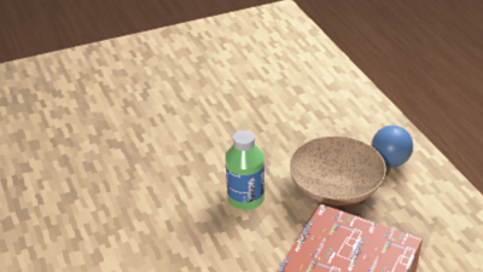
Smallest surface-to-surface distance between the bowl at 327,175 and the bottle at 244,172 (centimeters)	4
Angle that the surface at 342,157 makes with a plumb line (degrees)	49
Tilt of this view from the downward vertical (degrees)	51
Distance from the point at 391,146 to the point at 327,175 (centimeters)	11
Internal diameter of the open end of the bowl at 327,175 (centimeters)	14
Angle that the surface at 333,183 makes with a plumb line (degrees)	90
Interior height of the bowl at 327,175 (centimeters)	4
